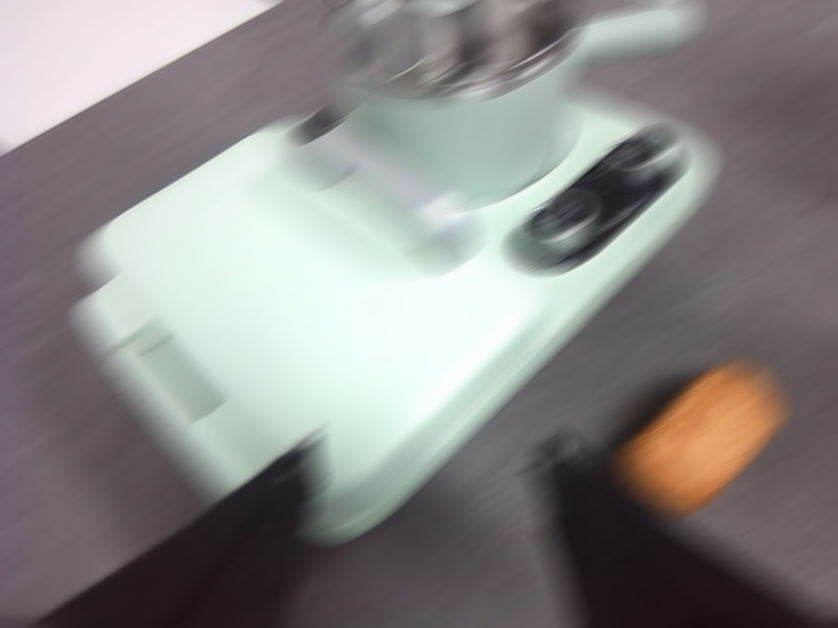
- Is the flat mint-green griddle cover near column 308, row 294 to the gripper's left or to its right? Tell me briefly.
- Left, that's it.
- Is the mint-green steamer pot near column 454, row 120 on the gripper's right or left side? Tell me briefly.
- Pretty sure it's right.
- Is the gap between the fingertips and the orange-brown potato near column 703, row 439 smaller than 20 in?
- Yes.
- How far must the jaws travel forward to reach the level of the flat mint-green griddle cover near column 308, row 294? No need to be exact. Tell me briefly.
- 8 in.
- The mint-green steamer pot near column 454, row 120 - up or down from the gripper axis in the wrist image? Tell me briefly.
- In the picture, up.
